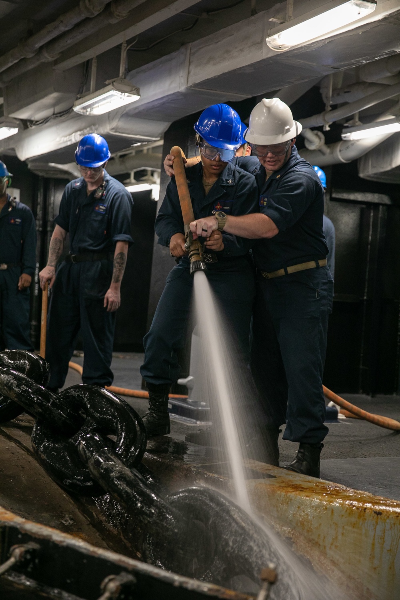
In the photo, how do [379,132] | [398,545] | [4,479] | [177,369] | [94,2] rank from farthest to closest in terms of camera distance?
[379,132], [94,2], [177,369], [4,479], [398,545]

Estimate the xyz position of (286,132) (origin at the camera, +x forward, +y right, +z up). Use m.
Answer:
(3.06, 0.43, 0.83)

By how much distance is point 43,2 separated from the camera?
549 centimetres

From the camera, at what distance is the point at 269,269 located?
3.17m

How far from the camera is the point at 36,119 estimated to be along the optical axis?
7633 millimetres

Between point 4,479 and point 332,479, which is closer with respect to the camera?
point 4,479

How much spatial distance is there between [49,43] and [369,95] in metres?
3.04

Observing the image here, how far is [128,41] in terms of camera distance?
6277 mm

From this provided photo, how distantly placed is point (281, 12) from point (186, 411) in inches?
124

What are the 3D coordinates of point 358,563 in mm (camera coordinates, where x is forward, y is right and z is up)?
(2131, 546, -908)

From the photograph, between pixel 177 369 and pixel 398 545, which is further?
pixel 177 369

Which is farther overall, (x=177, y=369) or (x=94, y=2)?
(x=94, y=2)

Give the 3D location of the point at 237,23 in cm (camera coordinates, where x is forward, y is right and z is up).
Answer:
(458, 28, 205)

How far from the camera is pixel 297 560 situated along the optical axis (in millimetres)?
2076

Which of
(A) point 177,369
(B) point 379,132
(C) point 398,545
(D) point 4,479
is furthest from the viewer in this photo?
(B) point 379,132

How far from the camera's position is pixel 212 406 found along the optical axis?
4766 millimetres

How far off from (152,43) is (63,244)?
8.34ft

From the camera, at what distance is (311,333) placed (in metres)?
3.01

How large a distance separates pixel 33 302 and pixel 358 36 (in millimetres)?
8018

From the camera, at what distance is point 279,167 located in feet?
10.3

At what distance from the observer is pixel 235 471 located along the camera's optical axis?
2.52m

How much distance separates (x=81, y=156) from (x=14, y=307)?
2047mm

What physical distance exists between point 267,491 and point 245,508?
0.37 feet
